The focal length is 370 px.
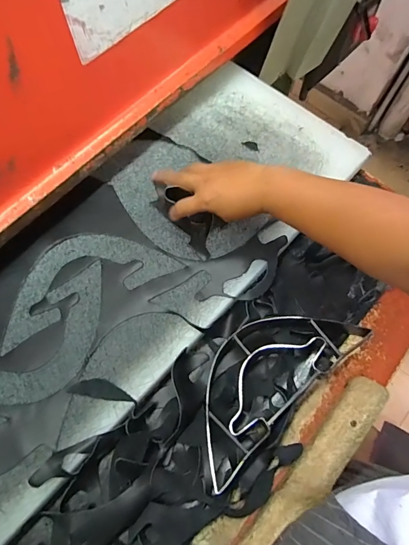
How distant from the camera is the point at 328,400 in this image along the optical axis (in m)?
0.47

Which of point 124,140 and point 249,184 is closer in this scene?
point 249,184

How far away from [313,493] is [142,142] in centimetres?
54.0

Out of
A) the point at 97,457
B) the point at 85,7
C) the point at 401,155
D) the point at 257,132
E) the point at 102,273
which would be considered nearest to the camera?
the point at 85,7

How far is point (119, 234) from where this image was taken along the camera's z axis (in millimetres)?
537

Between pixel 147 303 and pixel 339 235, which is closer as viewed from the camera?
pixel 339 235

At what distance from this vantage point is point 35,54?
377 mm

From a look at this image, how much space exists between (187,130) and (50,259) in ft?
0.99

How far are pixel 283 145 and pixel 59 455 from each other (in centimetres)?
54.4

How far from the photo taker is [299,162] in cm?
58.9

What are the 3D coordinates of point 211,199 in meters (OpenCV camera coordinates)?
(0.009, -0.091, 0.456)

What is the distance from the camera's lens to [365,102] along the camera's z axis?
183.7 centimetres

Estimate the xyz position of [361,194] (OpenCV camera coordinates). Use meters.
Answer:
(0.162, -0.080, 0.381)

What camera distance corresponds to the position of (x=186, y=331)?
1.587ft

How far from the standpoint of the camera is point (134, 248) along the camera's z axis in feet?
1.74

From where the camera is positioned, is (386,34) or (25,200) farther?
(386,34)

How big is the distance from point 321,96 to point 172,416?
1925 millimetres

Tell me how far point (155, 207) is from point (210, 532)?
42.3cm

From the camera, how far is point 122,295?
1.650 ft

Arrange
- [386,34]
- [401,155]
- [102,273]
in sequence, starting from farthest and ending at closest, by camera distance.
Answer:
[401,155], [386,34], [102,273]

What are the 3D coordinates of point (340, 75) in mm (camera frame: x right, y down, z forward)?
(670, -972, 1817)

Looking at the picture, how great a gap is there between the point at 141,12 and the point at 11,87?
186mm

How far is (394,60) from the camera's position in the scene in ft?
5.19
